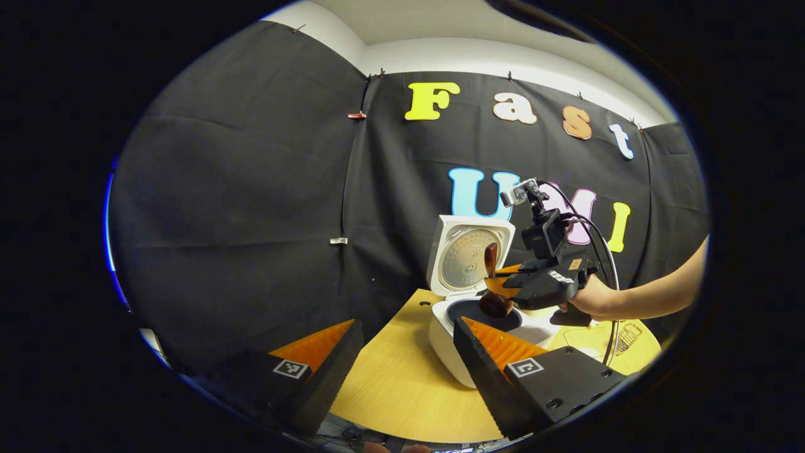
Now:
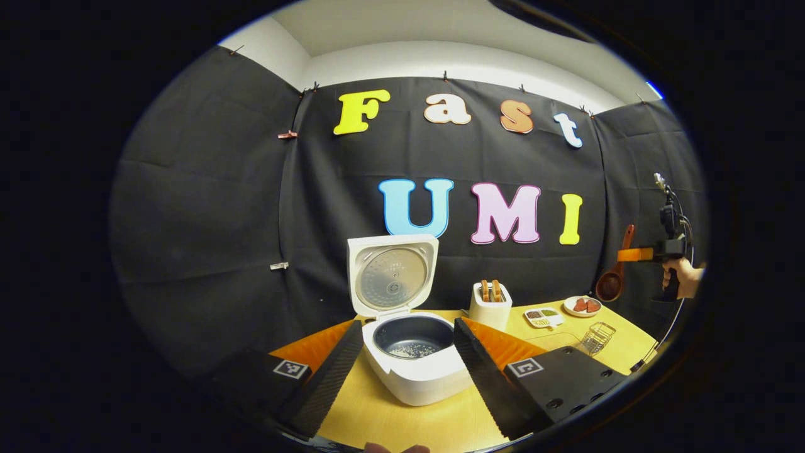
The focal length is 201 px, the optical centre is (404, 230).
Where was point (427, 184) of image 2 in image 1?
[495, 176]
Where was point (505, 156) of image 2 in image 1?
[567, 158]
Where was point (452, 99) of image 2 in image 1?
[518, 99]
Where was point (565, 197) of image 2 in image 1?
[616, 205]
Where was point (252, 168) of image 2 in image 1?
[322, 142]
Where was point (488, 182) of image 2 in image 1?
[550, 181]
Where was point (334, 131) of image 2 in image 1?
[406, 116]
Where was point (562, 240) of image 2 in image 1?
[609, 247]
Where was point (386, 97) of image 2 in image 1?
[456, 90]
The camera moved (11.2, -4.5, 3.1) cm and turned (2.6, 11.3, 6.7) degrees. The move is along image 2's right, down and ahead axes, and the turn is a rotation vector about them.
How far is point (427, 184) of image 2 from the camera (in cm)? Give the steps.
Match in image 1: (495, 176)
Lens distortion: too large to triangulate
Depth ≈ 87.2 cm
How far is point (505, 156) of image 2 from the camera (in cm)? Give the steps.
Match in image 1: (567, 158)
Lens distortion: too large to triangulate
Depth ≈ 81.0 cm
